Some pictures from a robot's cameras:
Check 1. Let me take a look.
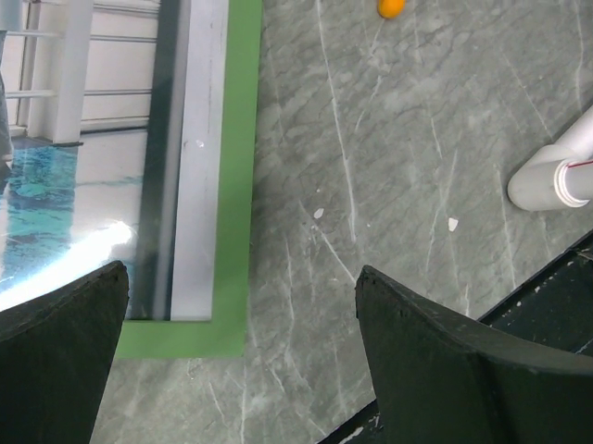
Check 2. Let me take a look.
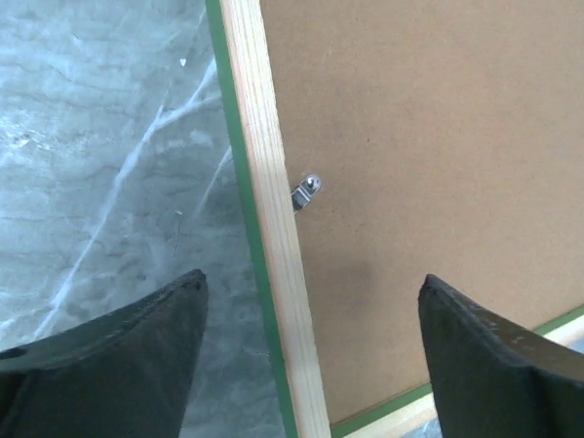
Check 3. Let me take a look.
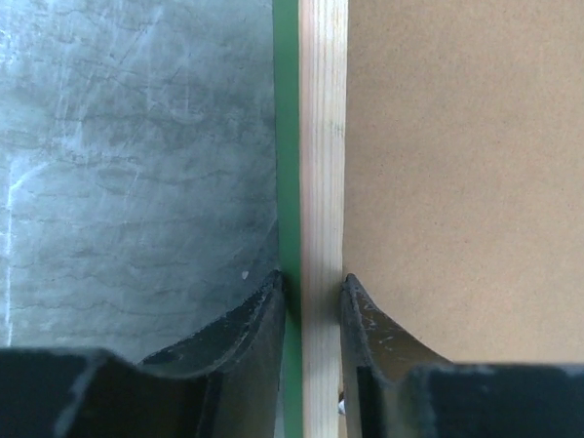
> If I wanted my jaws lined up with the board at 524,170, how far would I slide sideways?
Right: 9.1 centimetres.
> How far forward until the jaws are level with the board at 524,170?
~5.8 centimetres.
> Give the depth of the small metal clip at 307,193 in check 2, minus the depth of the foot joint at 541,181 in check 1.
-9.0 centimetres.
